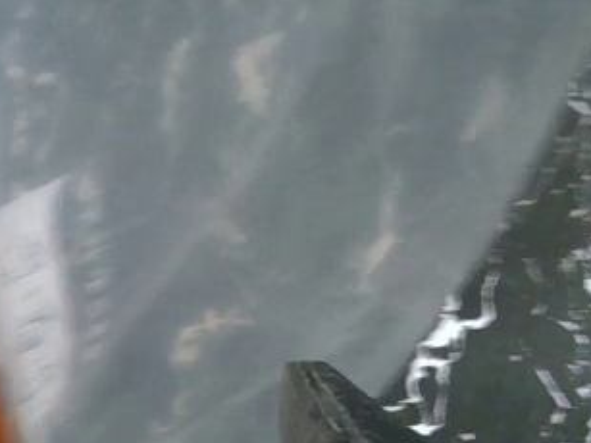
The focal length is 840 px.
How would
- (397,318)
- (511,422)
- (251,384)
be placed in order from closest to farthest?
1. (511,422)
2. (397,318)
3. (251,384)

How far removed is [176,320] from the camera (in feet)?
1.478

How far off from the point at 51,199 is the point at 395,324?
0.244 m

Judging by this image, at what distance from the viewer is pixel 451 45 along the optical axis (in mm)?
381

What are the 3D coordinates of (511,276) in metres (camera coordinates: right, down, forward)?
(0.087, 0.023, 0.358)

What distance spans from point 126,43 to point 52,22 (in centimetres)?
6.9

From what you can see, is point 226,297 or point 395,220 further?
point 226,297

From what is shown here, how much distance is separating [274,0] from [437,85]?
103 mm

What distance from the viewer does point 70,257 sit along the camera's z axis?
499mm

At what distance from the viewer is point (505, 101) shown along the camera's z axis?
36.7 centimetres

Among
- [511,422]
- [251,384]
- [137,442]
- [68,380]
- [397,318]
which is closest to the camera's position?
[511,422]

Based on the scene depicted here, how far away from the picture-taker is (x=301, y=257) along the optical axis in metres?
0.412

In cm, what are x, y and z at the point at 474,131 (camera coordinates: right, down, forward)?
(7.5, -3.7, 37.3)

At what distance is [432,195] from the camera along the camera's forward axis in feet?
1.245

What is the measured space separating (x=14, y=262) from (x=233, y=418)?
0.646ft

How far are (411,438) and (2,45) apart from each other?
51.3 cm

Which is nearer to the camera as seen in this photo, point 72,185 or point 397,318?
point 397,318

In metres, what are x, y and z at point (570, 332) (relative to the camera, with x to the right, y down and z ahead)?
(0.107, 0.044, 0.344)

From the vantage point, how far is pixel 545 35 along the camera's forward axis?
14.19 inches

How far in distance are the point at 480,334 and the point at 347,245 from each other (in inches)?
2.92

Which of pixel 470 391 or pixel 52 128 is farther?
pixel 52 128

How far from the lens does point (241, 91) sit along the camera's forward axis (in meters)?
0.440

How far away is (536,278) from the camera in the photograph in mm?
353
